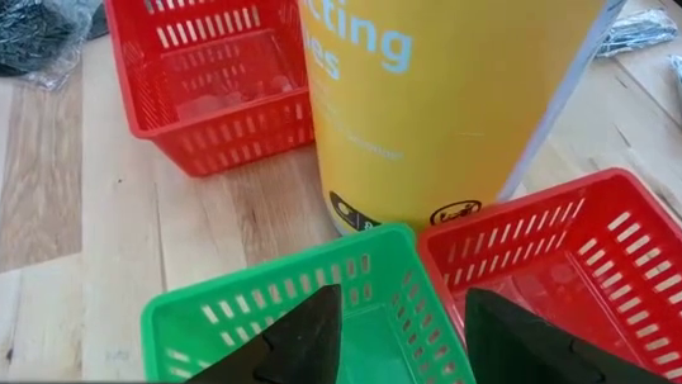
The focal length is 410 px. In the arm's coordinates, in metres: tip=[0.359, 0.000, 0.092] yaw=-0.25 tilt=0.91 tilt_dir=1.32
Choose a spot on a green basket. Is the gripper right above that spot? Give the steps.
Green basket: pixel (370, 349)
Spot straight below the gripper: (385, 379)
Gap right in the image ≈ -0.008 m
Gap up in the image ≈ 0.015 m
Image right, in the arm's axes = (cos(yaw), sin(yaw)) = (cos(-0.25), sin(-0.25)) = (0.969, -0.247)
Image up, in the arm's axes = (-sin(yaw), cos(yaw)) = (0.247, 0.969)
Move = gap right * image right + gap up * image up = -0.008 * (0.969, -0.247) + 0.015 * (0.247, 0.969) = (-0.004, 0.017) m
Goal = tip + move = (0.359, 0.000) + (-0.004, 0.017) = (0.355, 0.017) m
Length of the move = sqrt((-0.004)^2 + 0.017^2) = 0.017 m
Lined up (within 0.02 m)? 0.017 < 0.02, so yes
